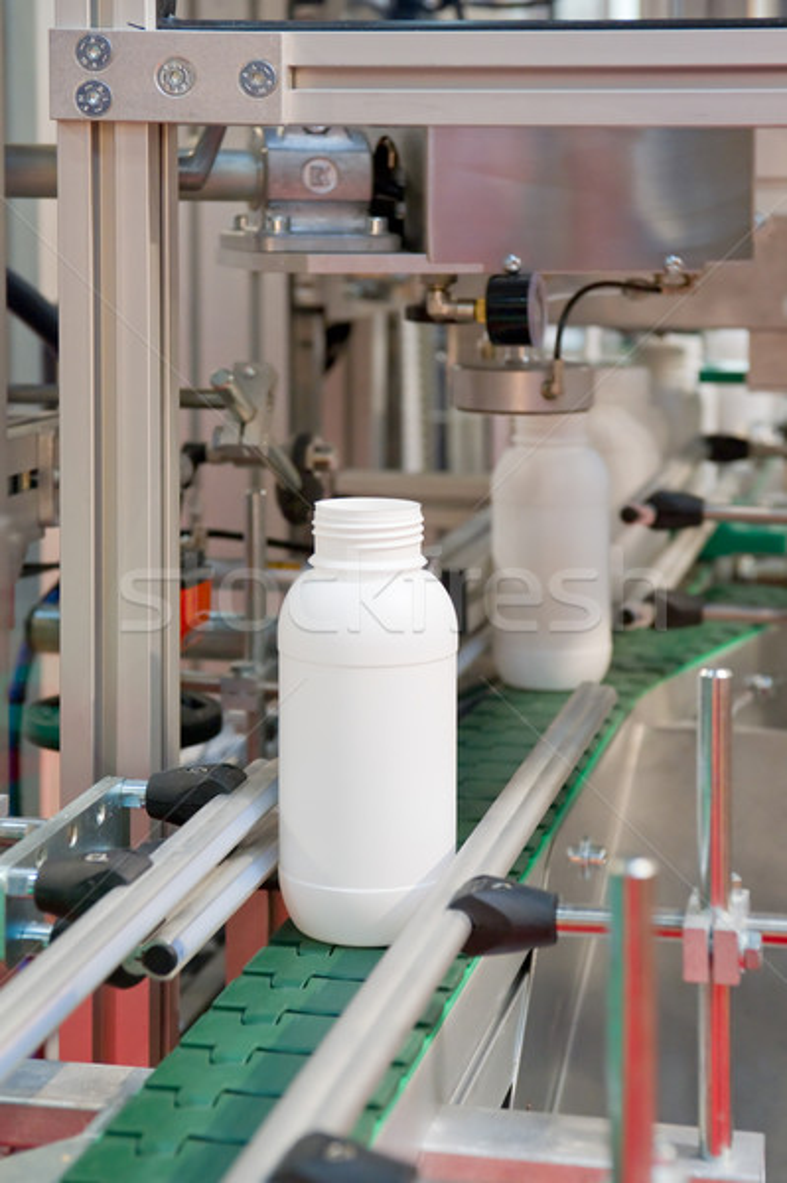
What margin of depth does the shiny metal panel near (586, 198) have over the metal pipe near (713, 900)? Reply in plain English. Approximately 1.2 feet.
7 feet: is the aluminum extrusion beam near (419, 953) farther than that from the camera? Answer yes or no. No.
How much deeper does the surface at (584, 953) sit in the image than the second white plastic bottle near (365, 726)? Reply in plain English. By about 1.8 feet.
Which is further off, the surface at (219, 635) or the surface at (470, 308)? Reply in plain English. The surface at (219, 635), by depth.
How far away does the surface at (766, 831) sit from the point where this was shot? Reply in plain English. That's 6.8 feet.
